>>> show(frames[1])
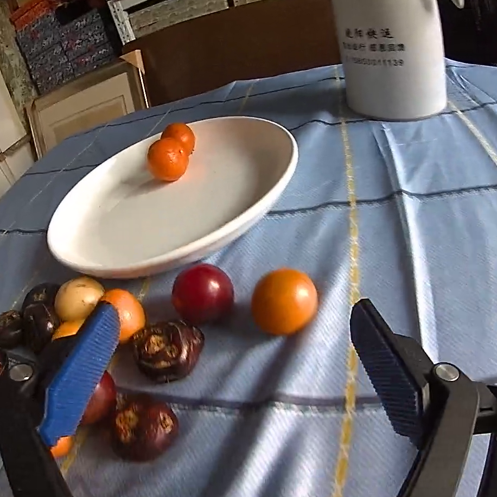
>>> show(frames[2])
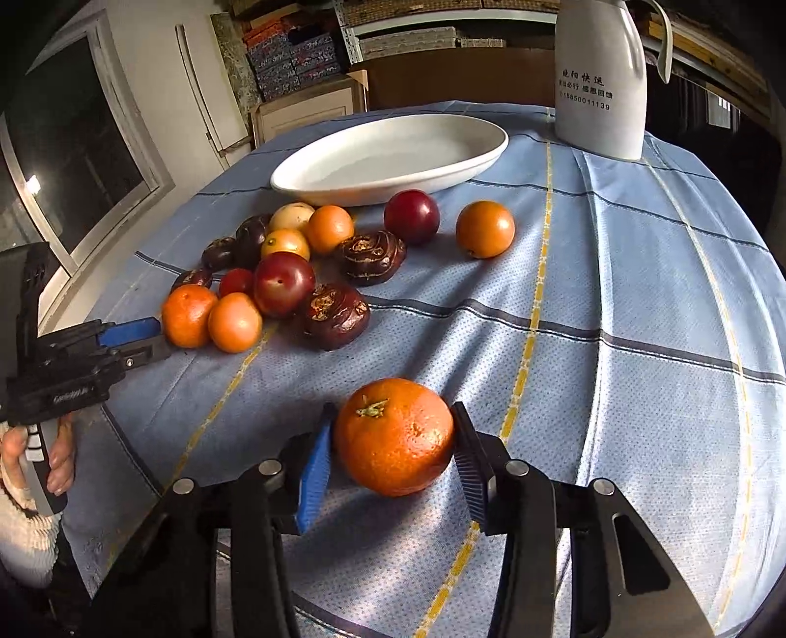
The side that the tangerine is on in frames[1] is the left.
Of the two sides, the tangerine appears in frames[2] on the left.
